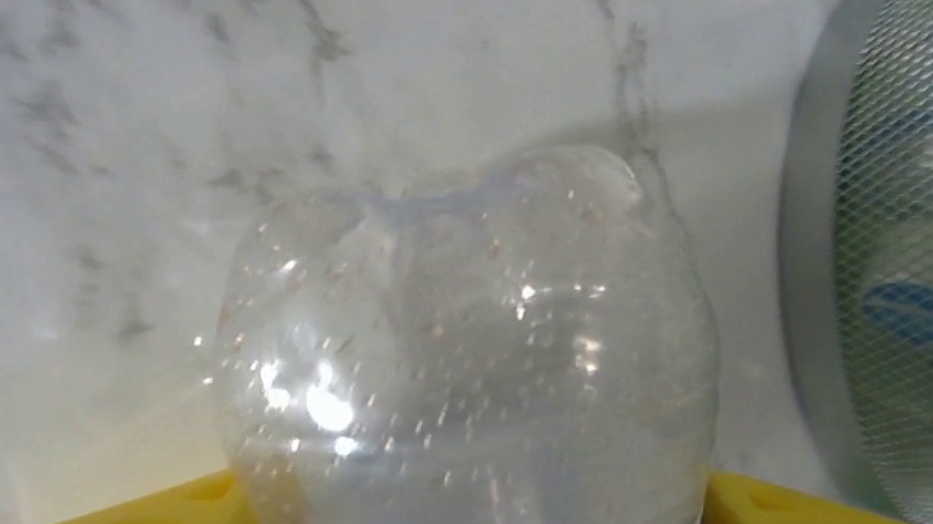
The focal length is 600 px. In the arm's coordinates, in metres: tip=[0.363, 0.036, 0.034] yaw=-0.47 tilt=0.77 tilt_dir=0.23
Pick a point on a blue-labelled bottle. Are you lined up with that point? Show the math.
Blue-labelled bottle: pixel (468, 376)
Spot straight below the gripper: (494, 498)
Offset right in the image ≈ -0.014 m
Offset up in the image ≈ 0.022 m
Image right, in the arm's axes = (cos(yaw), sin(yaw)) = (cos(-0.47), sin(-0.47)) = (0.892, -0.453)
Image up, in the arm's axes = (-sin(yaw), cos(yaw)) = (0.453, 0.892)
Move = offset right * image right + offset up * image up = -0.014 * (0.892, -0.453) + 0.022 * (0.453, 0.892) = (-0.003, 0.026) m
New position = tip + move = (0.363, 0.036) + (-0.003, 0.026) = (0.360, 0.062) m
Length of the move = sqrt((-0.003)^2 + 0.026^2) = 0.026 m
Lined up (within 0.02 m)? 0.026 >= 0.02, so no
